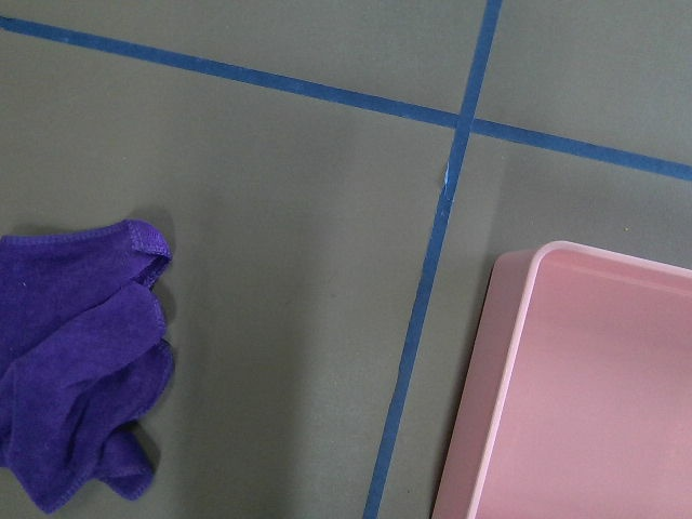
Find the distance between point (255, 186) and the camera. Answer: ~13.9 in
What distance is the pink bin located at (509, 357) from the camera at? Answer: ~10.0 in
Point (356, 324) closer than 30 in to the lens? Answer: yep
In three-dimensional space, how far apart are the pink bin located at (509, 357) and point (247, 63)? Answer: ~10.2 in
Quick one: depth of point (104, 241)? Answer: ~13.7 in
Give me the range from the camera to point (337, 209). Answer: ~13.9 in
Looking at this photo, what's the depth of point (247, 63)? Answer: ~13.8 in
